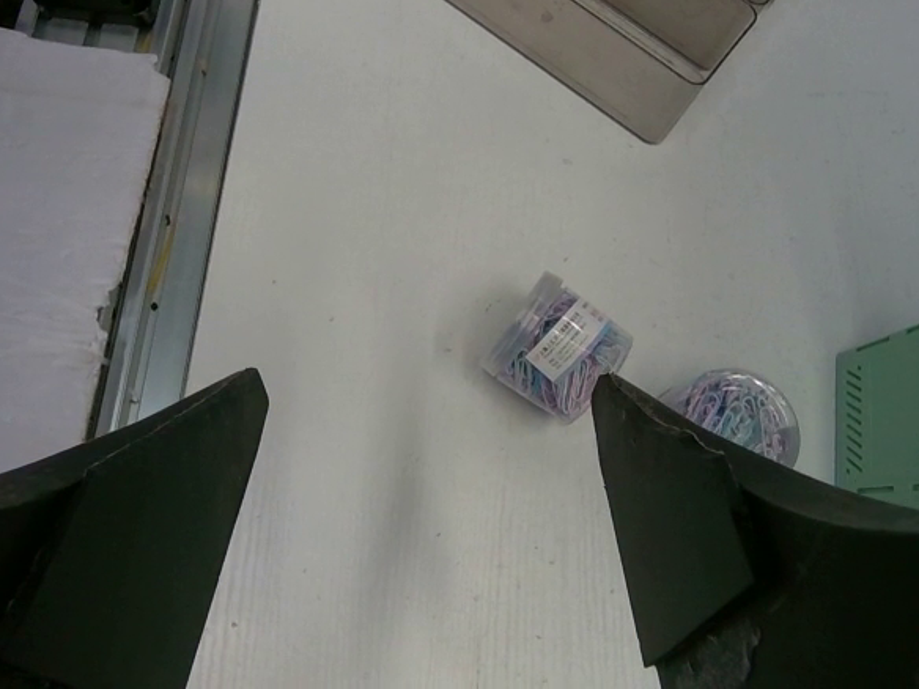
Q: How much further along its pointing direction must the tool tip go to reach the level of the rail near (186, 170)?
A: 21.2 centimetres
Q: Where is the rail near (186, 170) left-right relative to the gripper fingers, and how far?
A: 15.1 centimetres to the left
